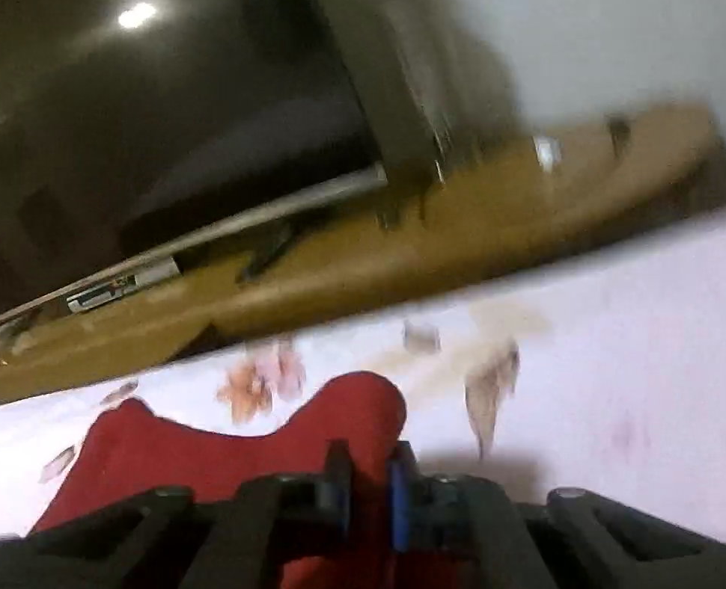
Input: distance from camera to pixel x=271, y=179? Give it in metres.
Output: Roughly 0.808 m from the viewpoint.
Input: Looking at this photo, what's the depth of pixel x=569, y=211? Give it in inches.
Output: It's 24.6 in away.
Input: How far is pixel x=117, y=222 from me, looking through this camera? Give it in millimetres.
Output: It's roughly 888 mm from the lens.
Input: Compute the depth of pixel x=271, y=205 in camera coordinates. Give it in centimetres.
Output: The camera is 82.9 cm from pixel x=271, y=205.
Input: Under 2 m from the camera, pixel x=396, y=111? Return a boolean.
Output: true
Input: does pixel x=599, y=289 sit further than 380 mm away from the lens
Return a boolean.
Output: false
